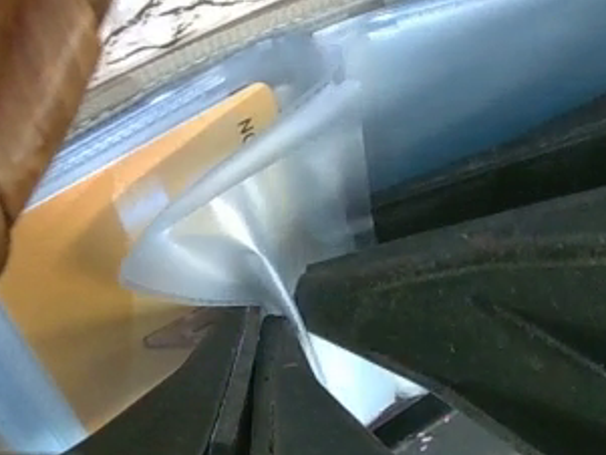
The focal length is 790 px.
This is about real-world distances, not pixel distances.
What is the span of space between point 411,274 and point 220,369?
3.3cm

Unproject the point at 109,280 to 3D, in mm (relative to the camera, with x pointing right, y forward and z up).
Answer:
(-32, 132, -9)

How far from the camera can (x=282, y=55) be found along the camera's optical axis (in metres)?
0.130

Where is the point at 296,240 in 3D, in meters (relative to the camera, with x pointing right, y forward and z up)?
(-0.001, 0.144, -0.002)

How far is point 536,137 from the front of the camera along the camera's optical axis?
0.139m

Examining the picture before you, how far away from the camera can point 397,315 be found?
0.126m

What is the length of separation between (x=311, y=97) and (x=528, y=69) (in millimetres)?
41

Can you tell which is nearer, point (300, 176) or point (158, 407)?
point (158, 407)

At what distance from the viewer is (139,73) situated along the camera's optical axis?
4.93 inches

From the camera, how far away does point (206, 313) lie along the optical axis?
0.144 meters

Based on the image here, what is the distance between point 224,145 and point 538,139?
5.4 centimetres

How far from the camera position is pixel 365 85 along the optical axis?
0.136 meters

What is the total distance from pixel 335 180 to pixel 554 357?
48 mm

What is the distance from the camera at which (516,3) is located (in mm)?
135

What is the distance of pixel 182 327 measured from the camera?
0.144 metres

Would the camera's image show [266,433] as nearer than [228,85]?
Yes

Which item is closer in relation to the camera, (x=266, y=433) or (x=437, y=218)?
(x=266, y=433)

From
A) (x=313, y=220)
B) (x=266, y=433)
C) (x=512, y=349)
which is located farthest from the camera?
(x=313, y=220)

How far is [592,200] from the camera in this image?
11.2 cm

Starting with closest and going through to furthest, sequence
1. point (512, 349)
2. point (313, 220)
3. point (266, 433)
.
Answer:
point (266, 433) → point (512, 349) → point (313, 220)

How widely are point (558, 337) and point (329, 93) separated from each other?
5.4cm

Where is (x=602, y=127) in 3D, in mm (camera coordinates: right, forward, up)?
(49, 130, 16)

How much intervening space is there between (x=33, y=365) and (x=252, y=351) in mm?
39
